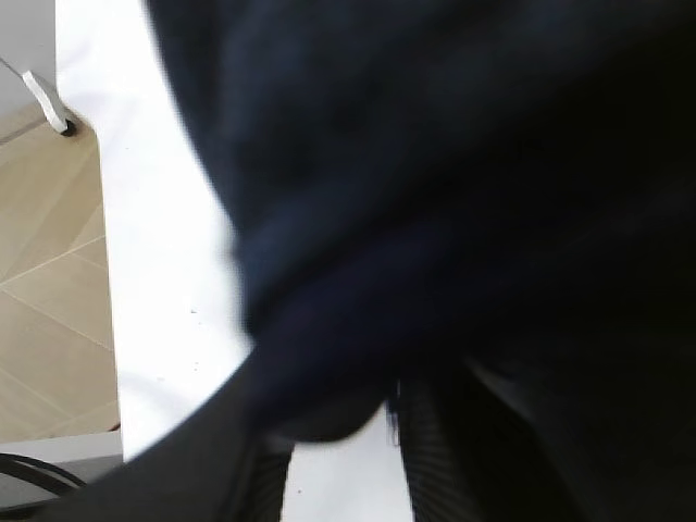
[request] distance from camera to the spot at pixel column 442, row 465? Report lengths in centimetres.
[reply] 7.5 cm.
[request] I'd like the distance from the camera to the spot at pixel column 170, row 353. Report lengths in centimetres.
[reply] 22.5 cm.
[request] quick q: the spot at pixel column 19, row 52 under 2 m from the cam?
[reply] Yes.
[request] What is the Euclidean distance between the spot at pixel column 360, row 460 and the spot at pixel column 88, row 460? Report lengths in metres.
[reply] 0.527 m.
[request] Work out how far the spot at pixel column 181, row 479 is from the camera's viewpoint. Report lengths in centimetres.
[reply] 6.3 cm.
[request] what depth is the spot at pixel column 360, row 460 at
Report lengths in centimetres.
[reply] 18.0 cm.
